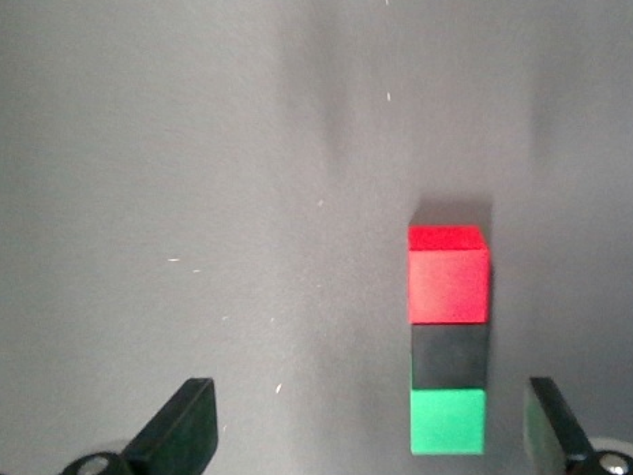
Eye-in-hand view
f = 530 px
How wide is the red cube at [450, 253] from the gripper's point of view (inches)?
1.4in

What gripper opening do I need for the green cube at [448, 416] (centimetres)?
3.3cm

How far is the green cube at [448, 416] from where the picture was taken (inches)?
9.5in

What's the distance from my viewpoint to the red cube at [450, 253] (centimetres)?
22.6cm

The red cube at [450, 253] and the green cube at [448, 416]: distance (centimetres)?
7.8cm

